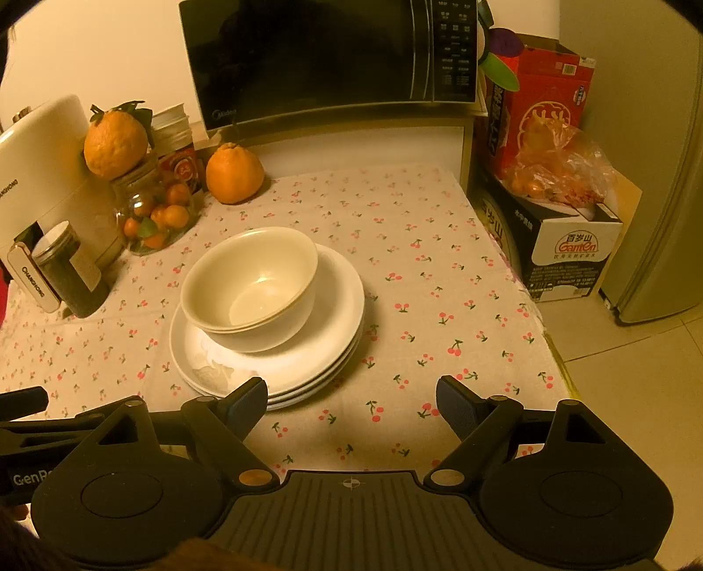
The cherry-print tablecloth near <418, 272> and the bag near <558, 193> sit about 43.6cm from each other.
From the lens, the cherry-print tablecloth near <418, 272> is about 34.6cm away.
The distance separating pixel <347, 193> and pixel <99, 447> is roughly 47.2cm.
From the lens, the bag near <558, 193> is about 53.9cm away.
